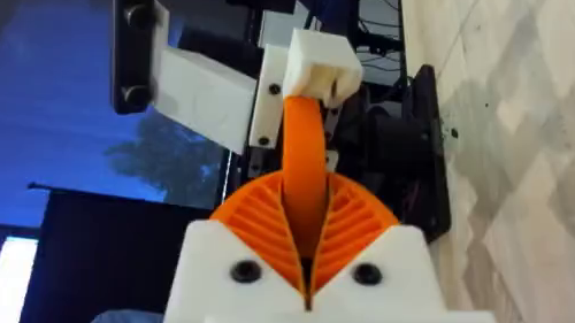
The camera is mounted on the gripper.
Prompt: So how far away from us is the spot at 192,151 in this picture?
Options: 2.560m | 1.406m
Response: 2.560m

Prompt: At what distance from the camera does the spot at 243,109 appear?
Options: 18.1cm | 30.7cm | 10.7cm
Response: 30.7cm

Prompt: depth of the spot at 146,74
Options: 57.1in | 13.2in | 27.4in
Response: 13.2in

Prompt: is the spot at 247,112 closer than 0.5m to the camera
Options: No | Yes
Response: Yes

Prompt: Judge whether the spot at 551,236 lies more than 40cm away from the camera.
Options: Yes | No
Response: No

